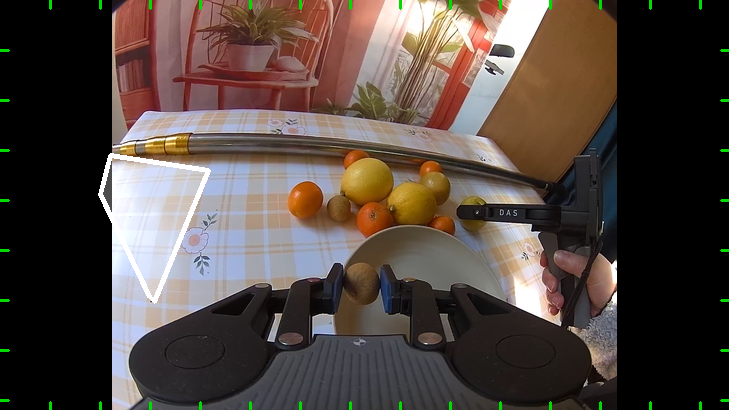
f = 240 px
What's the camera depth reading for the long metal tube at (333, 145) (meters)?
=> about 0.312 meters
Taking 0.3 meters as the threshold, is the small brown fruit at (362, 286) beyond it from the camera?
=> no
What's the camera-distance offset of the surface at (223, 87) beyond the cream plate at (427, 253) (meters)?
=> about 0.290 meters
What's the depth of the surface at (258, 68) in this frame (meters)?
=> about 0.537 meters
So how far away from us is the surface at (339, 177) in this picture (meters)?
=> about 0.312 meters
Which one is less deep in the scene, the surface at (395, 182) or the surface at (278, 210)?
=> the surface at (278, 210)
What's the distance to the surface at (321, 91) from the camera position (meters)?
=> about 0.647 meters
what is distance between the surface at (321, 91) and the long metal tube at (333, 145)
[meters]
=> about 0.444 meters
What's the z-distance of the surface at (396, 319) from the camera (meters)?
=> about 0.204 meters
